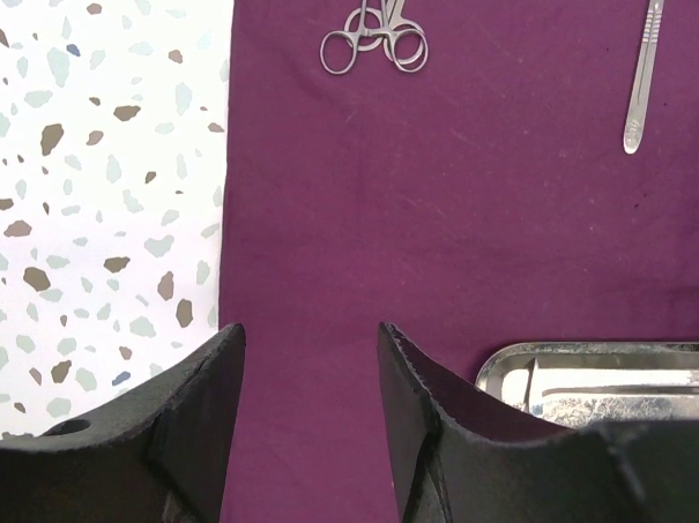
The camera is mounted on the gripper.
**Ignoring left-right and up-down, how far ahead of the fingers along the approach axis is the slim handle at 644,72?**
Around 20.2 cm

**From the wrist camera view, how far is the scissors at 385,14 from the fingertips?**
Around 23.9 cm

**left/right distance from the fingertips to the slim handle at 644,72**
Right by 21.2 cm

